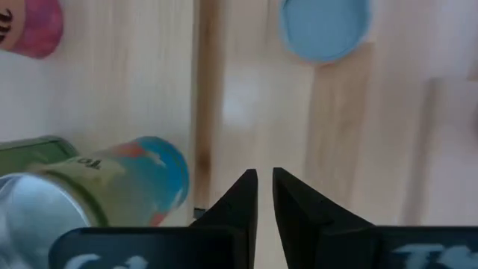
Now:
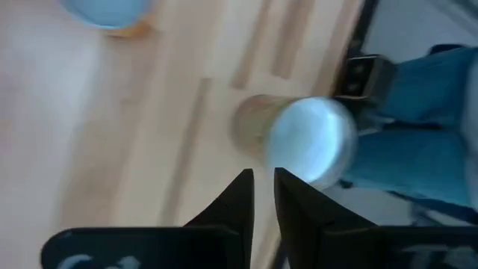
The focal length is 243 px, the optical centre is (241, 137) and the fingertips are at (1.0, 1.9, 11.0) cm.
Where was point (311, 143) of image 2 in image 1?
out of view
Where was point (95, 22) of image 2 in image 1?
[308, 59]
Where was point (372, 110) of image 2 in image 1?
out of view
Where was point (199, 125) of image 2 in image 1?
[431, 135]
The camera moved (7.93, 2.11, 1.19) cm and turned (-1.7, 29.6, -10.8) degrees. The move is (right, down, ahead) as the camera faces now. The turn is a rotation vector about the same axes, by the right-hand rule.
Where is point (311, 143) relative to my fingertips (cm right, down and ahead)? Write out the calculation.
Same point in image 1: out of view, so can't triangulate
Estimated depth ≈ 15.9 cm
Right of the camera = (x − centre x) × depth / focal length = (311 − 241) × 15.9 / 243 = 4.6 cm
Down from the camera = (y − centre y) × depth / focal length = (143 − 137) × 15.9 / 243 = 0.4 cm
From the fingertips = (right, down, depth) − fingertips = (4.6, 0.4, 15.9) − (1.0, 1.9, 11.0) = (3.6, -1.5, 4.9) cm
Between the fingers? no
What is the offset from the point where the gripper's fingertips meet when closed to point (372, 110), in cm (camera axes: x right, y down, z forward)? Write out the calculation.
Same point in image 1: out of view, so can't triangulate
Estimated depth ≈ 23.7 cm
Right of the camera = (x − centre x) × depth / focal length = (372 − 241) × 23.7 / 243 = 12.8 cm
Down from the camera = (y − centre y) × depth / focal length = (110 − 137) × 23.7 / 243 = -2.6 cm
From the fingertips = (right, down, depth) − fingertips = (12.8, -2.6, 23.7) − (1.0, 1.9, 11.0) = (11.8, -4.5, 12.7) cm
Between the fingers? no
